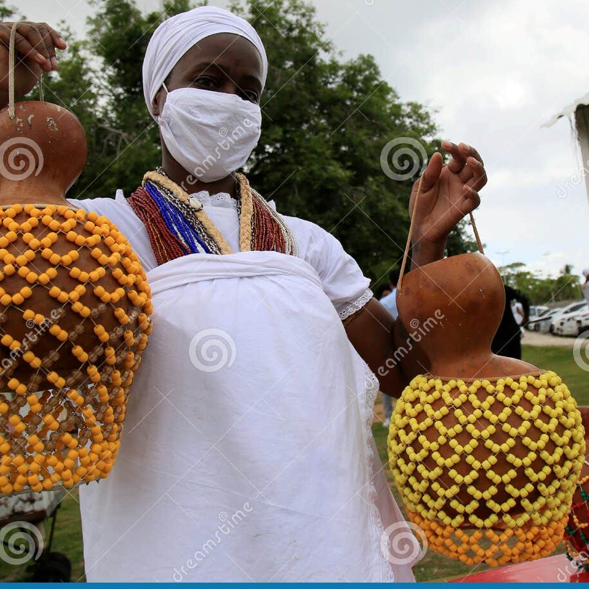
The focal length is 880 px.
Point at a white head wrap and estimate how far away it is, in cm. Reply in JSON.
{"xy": [187, 38], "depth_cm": 117.0}
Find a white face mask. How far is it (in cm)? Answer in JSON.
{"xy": [209, 131], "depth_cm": 115.6}
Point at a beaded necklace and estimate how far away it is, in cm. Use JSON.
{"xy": [197, 230], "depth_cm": 110.8}
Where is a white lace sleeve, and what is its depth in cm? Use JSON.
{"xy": [332, 267], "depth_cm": 122.3}
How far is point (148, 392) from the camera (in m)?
1.010
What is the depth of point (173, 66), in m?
1.188
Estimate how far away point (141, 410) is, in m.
1.011
